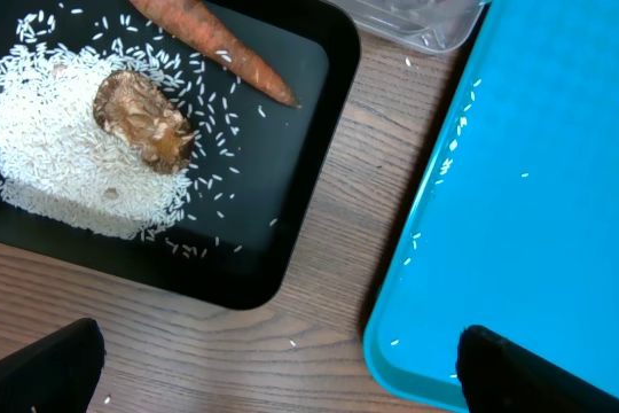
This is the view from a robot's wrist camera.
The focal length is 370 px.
**Question:** Do I correct left or right to get aligned with the black tray at pixel 299,32?
**Answer:** Right.

**Question:** Determine if the end effector, advanced 9.5 cm along its pointing direction, would still be short of the carrot. Answer yes or no.
**Answer:** Yes.

**Question:** I need to line up with the teal tray at pixel 518,262. How far sideways?
**Answer:** Right: 18.1 cm.

**Question:** Looking at the image, how far left or right of the fingertips is the carrot?
**Answer:** Left: 5.6 cm.

**Question:** Report the distance the black tray at pixel 299,32 lies ahead of the fingertips along the gripper's heading.
**Answer:** Around 19.3 cm.

